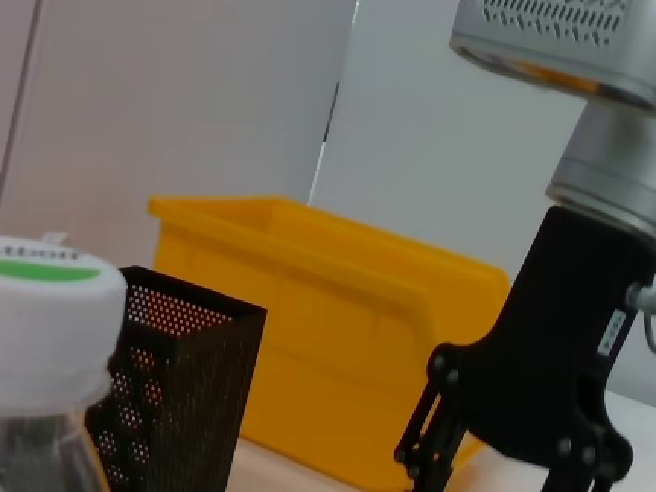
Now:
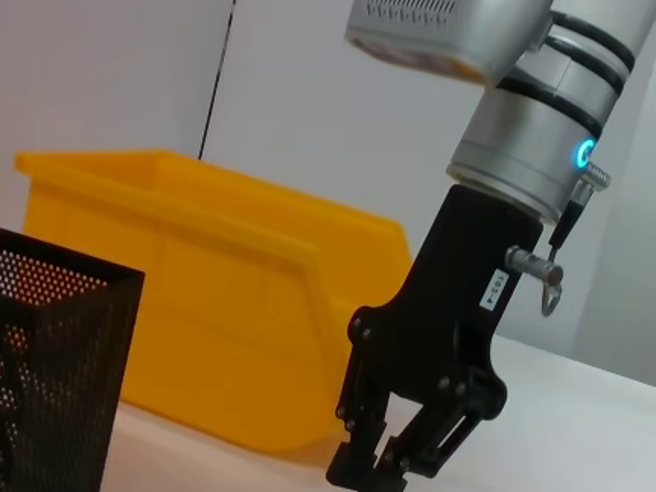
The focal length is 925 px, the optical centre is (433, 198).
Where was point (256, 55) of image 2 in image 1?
[365, 107]
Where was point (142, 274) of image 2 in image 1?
[264, 311]
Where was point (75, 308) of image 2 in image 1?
[205, 340]
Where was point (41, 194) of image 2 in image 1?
[170, 236]
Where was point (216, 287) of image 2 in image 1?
[328, 327]
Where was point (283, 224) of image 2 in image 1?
[390, 269]
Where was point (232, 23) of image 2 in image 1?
[343, 77]
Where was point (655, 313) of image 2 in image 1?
out of view
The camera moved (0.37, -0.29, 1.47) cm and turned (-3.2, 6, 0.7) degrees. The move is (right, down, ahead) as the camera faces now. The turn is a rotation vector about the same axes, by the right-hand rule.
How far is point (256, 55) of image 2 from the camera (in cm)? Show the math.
Same point in image 1: (365, 107)
Lens distortion: small
Without the rotation = (365, 107) rotated by (3.2, -6, -0.7) degrees = (264, 54)
Shift in x = 264 - 256 = 8 px, too small to triangulate
Estimated depth: about 90.8 cm
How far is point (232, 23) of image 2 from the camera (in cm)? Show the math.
Same point in image 1: (343, 77)
Lens distortion: small
Without the rotation = (343, 77) rotated by (3.2, -6, -0.7) degrees = (241, 23)
Shift in x = 241 - 232 = 9 px, too small to triangulate
Estimated depth: about 90.9 cm
